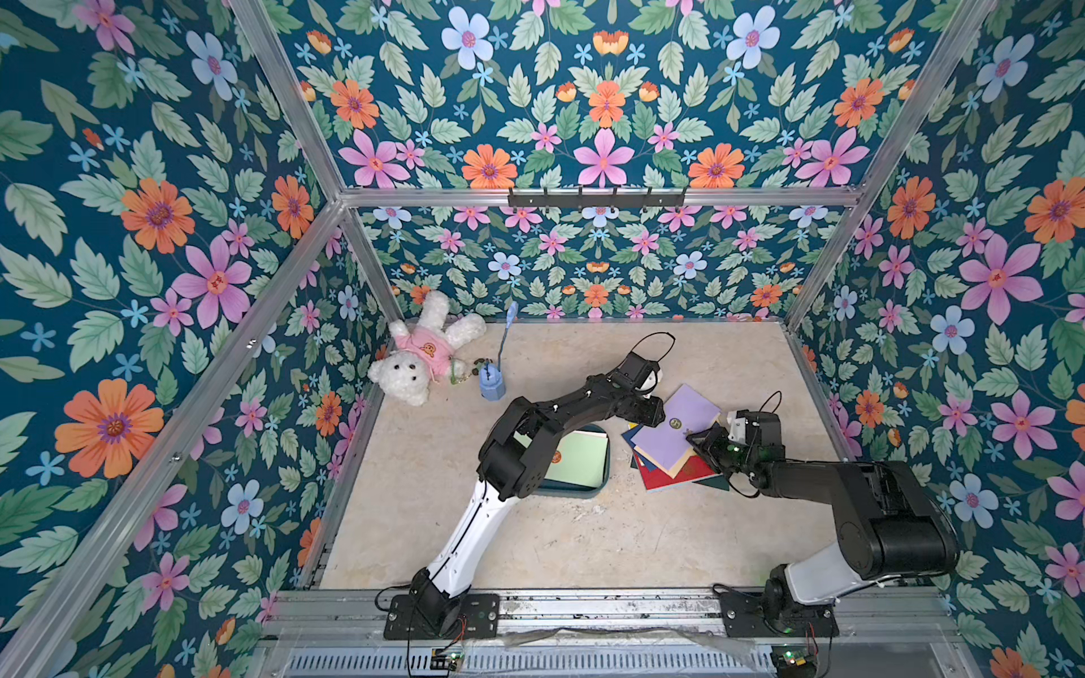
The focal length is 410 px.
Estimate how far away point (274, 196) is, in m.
0.778
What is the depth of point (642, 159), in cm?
89.2
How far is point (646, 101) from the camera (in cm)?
80.6
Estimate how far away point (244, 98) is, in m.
0.702
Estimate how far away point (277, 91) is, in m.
0.765
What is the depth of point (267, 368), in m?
0.769
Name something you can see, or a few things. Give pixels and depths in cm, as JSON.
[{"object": "aluminium front rail", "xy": [663, 627], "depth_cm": 74.5}, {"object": "white teddy bear pink shirt", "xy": [417, 357], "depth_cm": 101.9}, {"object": "metal hook rail", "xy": [613, 200], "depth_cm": 93.9}]
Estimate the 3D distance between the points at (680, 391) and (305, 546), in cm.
90.7
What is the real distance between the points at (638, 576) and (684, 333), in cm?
67.6
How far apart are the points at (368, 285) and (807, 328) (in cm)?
124.5
